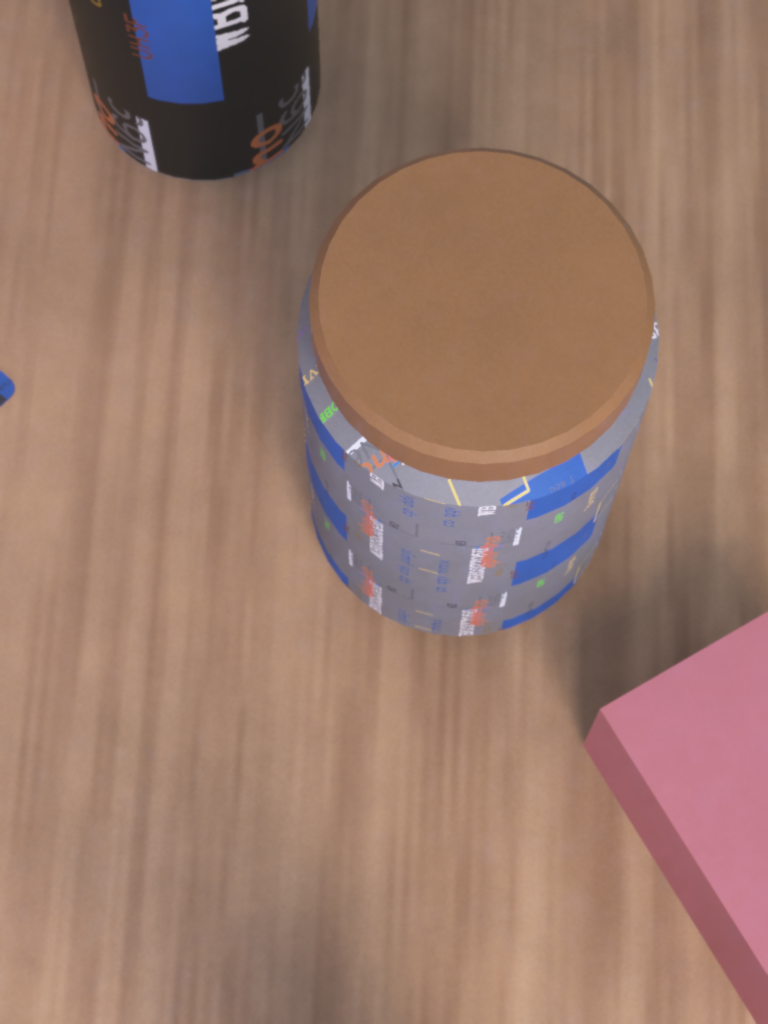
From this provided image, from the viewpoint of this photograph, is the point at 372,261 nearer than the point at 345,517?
Yes

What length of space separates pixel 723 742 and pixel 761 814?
1.9cm

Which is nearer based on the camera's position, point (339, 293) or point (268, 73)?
point (339, 293)

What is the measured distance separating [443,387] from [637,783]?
0.417ft

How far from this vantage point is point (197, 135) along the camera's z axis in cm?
55.3

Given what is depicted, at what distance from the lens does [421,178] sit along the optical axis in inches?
17.23

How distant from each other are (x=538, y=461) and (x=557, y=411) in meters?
0.01

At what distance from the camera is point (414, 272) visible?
0.43m

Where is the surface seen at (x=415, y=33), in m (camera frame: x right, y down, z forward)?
(0.009, -0.141, 0.599)

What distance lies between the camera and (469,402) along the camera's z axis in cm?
42.1

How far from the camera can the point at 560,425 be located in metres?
0.42

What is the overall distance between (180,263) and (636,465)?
140 mm

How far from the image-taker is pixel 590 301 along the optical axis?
1.406 feet

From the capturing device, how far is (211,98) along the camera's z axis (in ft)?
1.76

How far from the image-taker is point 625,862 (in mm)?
521

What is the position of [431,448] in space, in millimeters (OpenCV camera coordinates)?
(10, -13, 419)
